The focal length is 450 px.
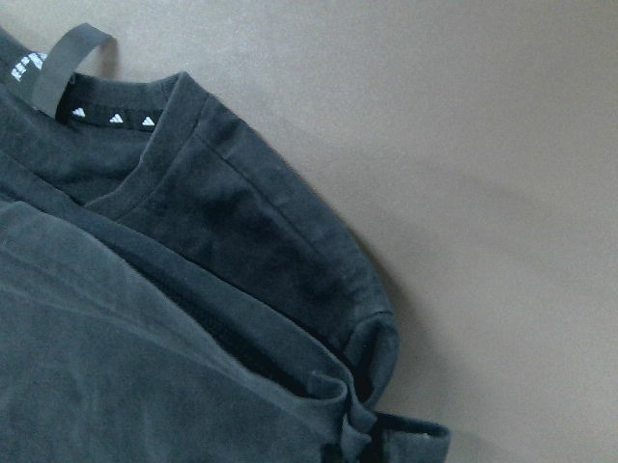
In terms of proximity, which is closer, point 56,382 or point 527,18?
point 527,18

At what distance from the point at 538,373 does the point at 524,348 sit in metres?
0.013

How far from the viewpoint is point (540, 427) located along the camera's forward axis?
203 millimetres

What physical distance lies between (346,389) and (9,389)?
19.2 centimetres

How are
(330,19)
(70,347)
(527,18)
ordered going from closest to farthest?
(527,18) → (330,19) → (70,347)

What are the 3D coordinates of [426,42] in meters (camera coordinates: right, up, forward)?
(0.051, 0.083, 0.198)

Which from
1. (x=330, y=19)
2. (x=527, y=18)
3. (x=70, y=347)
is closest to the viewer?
(x=527, y=18)

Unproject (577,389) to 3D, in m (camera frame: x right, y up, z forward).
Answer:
(0.120, -0.071, 0.199)

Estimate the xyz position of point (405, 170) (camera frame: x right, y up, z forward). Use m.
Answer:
(0.044, 0.028, 0.209)

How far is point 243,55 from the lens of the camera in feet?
0.727

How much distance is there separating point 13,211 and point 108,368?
0.327ft

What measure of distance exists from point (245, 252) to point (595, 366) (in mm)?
168

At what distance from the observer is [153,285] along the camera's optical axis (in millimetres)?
214

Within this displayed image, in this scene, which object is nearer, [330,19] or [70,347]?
[330,19]

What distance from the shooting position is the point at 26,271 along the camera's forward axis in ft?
0.761

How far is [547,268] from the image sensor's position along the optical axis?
0.200 m

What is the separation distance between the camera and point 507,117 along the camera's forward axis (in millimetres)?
195

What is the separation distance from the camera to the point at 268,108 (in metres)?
0.220

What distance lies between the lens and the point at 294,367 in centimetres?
19.9

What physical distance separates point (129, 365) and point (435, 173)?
6.88 inches

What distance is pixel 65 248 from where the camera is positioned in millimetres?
224

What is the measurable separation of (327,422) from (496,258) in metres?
0.104

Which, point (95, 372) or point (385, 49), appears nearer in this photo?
point (385, 49)
